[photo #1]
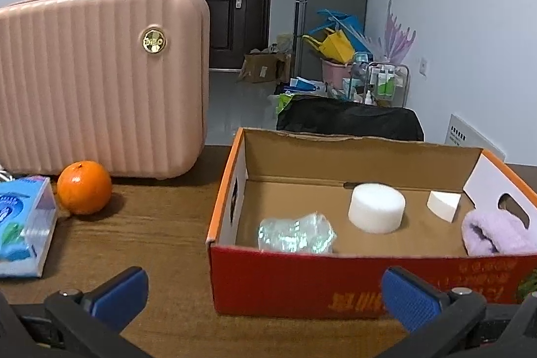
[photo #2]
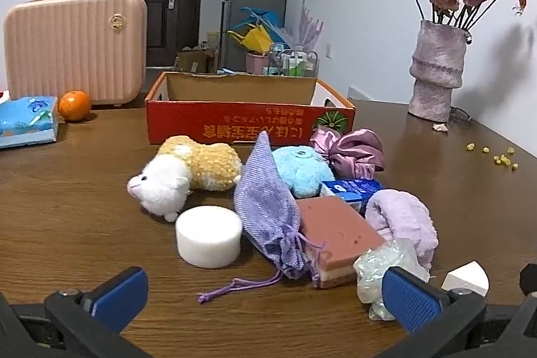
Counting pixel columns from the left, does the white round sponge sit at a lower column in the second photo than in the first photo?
yes
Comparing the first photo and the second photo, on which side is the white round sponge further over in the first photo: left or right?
right
